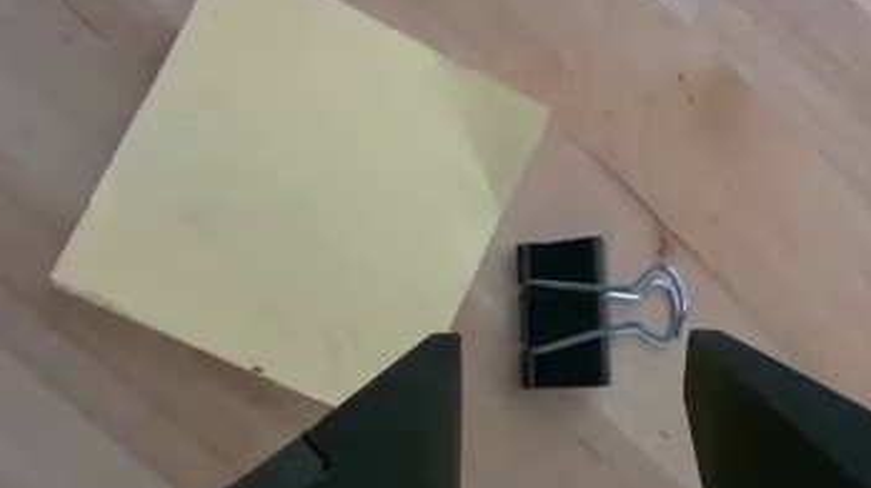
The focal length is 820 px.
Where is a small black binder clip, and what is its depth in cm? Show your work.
Position in the image: (564, 291)
Edge pixels: (603, 243), (606, 383)
Size in the image = √((606 - 603)² + (383 - 243)²) = 140 px
Real size ≈ 3.1 cm
Distance from the camera = focal length × real size / size in the image = 820 × 3.1 / 140 = 18.2 cm
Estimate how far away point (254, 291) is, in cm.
16.4
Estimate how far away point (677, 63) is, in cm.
20.7
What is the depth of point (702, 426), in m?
0.102
